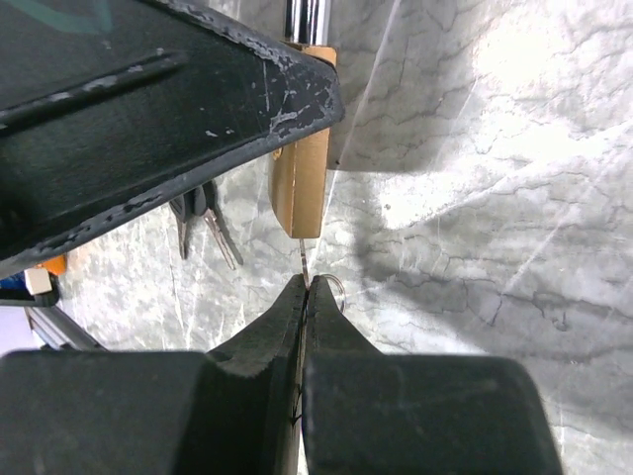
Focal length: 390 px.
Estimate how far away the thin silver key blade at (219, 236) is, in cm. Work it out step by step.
Real span: about 3.5 cm
Edge pixels: (206, 211), (235, 267)
Span in the image = sqrt((235 - 206)^2 + (267 - 211)^2) = 63 px
Depth = focal length * real span / span in the image = 390 * 3.5 / 63 = 21.7 cm
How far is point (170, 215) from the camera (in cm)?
25.4
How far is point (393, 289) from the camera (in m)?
0.15
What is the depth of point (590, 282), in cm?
10.8
